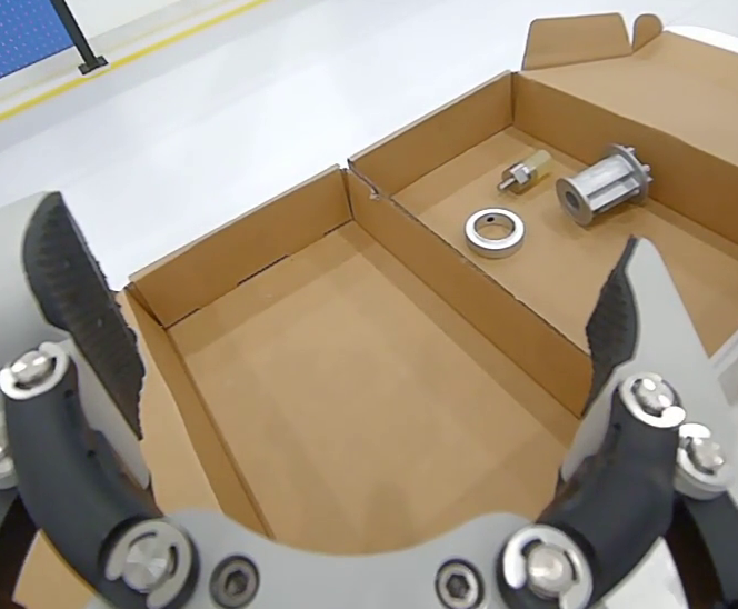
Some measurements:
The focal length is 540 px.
* **depth reading for point (116,138):** 1.98 metres
* **dist point (345,7) to point (116,138):** 1.26 metres
* **point (321,6) distance from point (148,191):** 1.40 metres
* **range to point (345,7):** 2.39 metres
* **range to point (273,19):** 2.42 metres
